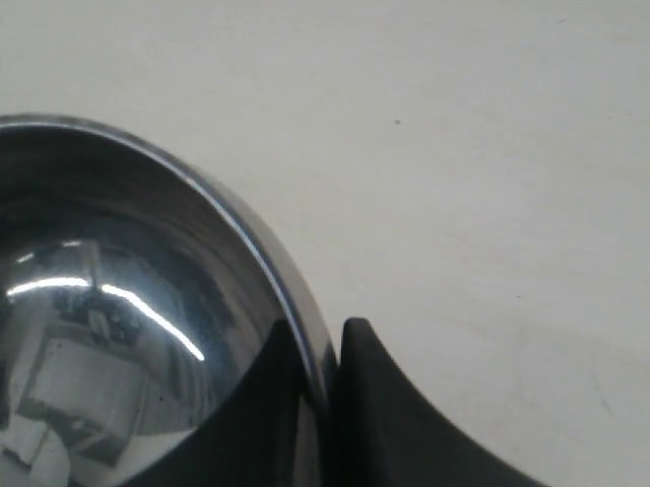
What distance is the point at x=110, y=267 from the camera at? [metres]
0.157 metres
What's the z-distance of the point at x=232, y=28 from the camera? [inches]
12.3 inches
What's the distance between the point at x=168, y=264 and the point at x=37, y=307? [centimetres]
4.3 centimetres
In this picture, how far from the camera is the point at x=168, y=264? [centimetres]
15.6 centimetres
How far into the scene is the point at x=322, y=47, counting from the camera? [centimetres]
29.6 centimetres
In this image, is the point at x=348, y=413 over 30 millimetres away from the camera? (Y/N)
Y
